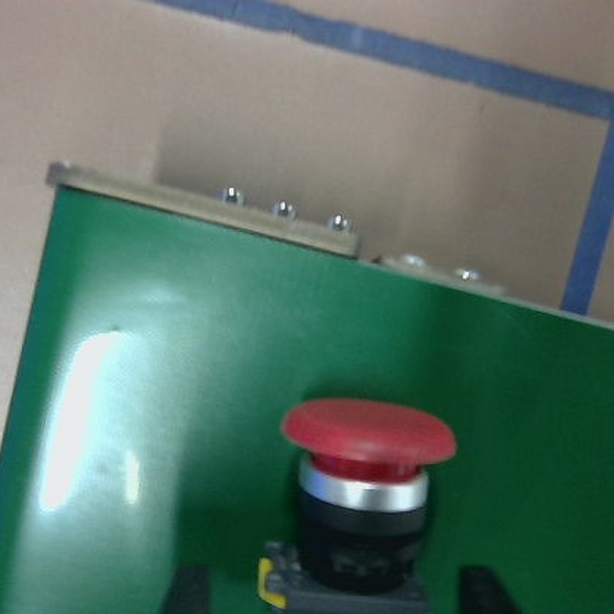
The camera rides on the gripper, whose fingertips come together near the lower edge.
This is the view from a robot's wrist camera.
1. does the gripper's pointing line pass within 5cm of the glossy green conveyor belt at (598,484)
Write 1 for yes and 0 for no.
0
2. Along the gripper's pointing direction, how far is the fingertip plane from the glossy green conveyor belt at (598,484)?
Only counting the approach direction, the glossy green conveyor belt at (598,484) is forward of the fingertip plane by 0.024m.
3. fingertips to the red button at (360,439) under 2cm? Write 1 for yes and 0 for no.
0
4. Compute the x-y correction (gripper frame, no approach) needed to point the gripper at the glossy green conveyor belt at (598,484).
The in-plane displacement from the gripper axis to the glossy green conveyor belt at (598,484) amounts to 0.070m right and 0.021m up.
